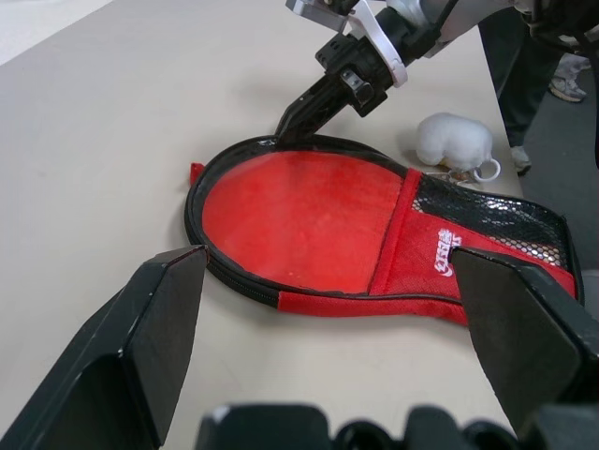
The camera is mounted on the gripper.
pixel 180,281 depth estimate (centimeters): 8.2
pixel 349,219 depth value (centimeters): 26.7
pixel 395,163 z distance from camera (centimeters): 30.0
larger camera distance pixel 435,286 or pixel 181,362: pixel 435,286
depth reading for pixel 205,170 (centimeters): 28.4
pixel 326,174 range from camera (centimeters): 29.6
